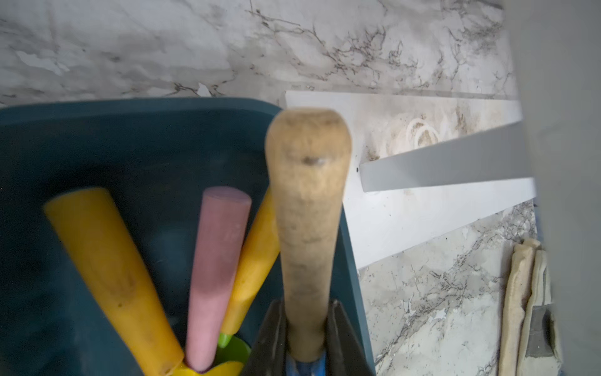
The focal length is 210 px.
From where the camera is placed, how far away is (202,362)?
119 millimetres

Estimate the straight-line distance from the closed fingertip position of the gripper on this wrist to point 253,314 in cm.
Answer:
8.4

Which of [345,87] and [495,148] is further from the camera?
[345,87]

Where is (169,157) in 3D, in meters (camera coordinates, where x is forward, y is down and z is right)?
(0.132, -0.020, -0.084)

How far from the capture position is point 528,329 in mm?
329

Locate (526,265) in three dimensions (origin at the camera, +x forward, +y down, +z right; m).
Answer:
(0.331, 0.108, 0.353)

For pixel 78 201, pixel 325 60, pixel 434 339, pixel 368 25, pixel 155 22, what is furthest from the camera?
pixel 434 339

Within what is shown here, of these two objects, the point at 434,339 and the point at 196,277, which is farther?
the point at 434,339

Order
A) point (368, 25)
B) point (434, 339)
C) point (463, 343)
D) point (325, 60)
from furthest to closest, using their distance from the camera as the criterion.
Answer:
1. point (463, 343)
2. point (434, 339)
3. point (368, 25)
4. point (325, 60)

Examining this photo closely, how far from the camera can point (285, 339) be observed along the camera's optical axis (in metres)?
0.07

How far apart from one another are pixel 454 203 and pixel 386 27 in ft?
0.69

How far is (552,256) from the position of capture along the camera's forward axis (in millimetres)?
52

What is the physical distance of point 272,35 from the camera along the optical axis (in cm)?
17.9

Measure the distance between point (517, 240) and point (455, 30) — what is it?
0.33 metres

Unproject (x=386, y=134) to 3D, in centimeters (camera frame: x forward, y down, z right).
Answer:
(21.2, -5.4, 8.4)

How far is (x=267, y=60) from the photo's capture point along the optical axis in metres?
0.18

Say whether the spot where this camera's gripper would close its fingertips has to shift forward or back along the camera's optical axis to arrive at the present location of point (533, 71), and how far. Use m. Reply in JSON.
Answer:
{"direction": "back", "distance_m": 0.047}

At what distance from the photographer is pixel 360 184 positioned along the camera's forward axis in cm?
19.6

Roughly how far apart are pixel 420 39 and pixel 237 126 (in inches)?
10.97

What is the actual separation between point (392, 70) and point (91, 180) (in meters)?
0.28

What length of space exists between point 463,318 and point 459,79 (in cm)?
30.9

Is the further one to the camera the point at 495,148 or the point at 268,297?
the point at 268,297

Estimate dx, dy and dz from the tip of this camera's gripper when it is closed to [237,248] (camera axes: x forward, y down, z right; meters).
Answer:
(0.021, -0.021, -0.036)

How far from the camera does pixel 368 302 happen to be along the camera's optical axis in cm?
21.3

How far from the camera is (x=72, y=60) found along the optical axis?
4.92 inches

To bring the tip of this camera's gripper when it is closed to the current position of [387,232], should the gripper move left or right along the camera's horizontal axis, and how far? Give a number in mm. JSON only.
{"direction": "right", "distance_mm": 83}

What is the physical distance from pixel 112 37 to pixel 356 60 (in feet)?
0.65
